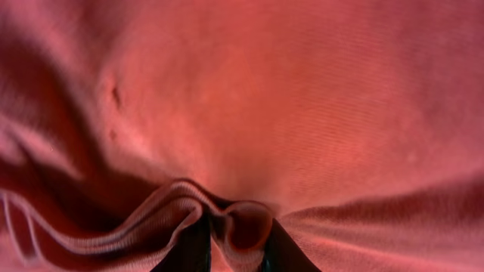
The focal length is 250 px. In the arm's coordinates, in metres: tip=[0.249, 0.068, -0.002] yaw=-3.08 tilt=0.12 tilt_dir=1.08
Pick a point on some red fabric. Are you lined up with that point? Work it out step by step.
Red fabric: pixel (299, 104)
Spot straight below the gripper: (239, 225)
Gap right in the picture ≈ 0.018 m
Gap up in the picture ≈ 0.048 m
Picture right, in the arm's axes = (cos(yaw), sin(yaw)) = (cos(-3.08), sin(-3.08)) = (-0.998, -0.062)
Picture up, in the arm's axes = (-sin(yaw), cos(yaw)) = (0.062, -0.998)
Move = gap right × picture right + gap up × picture up = 0.018 × (-0.998, -0.062) + 0.048 × (0.062, -0.998) = (-0.015, -0.049) m
Target = tip + move = (0.249, 0.068) + (-0.015, -0.049) = (0.234, 0.019) m
Distance to move = √((-0.015)² + (-0.049)²) = 0.051 m
Lined up (within 0.02 m)? 0.051 ≥ 0.02, so no
